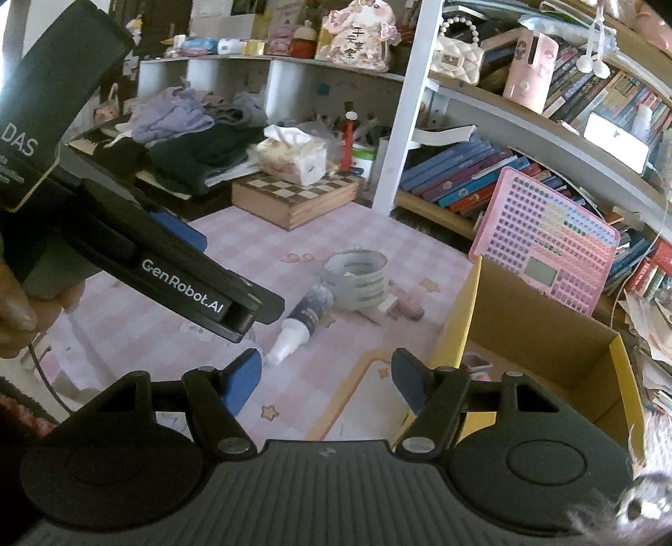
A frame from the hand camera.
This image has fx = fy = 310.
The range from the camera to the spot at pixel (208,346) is 31.4 cm.
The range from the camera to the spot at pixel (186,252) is 10.9 cm.
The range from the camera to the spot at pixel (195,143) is 60.0 cm.
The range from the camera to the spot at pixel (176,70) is 103.5 cm.
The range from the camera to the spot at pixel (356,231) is 58.9 cm.
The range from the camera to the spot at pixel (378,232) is 60.7 cm.
